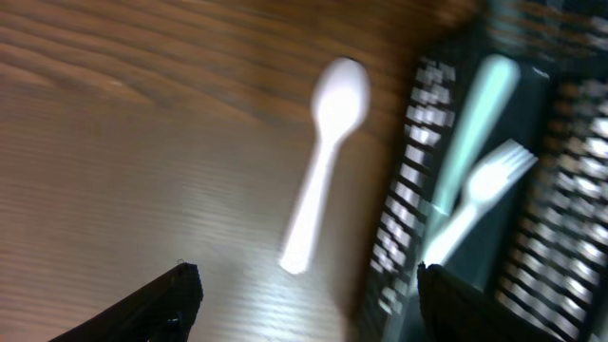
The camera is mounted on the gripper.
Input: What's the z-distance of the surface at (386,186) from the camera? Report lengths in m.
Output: around 0.234 m
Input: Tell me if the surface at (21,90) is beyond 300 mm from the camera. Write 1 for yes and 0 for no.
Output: 0
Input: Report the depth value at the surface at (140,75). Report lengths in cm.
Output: around 20.0 cm
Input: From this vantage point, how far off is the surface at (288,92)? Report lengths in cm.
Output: around 21.2 cm
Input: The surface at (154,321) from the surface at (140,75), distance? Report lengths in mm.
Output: around 175 mm
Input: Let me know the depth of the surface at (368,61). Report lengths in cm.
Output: around 21.3 cm
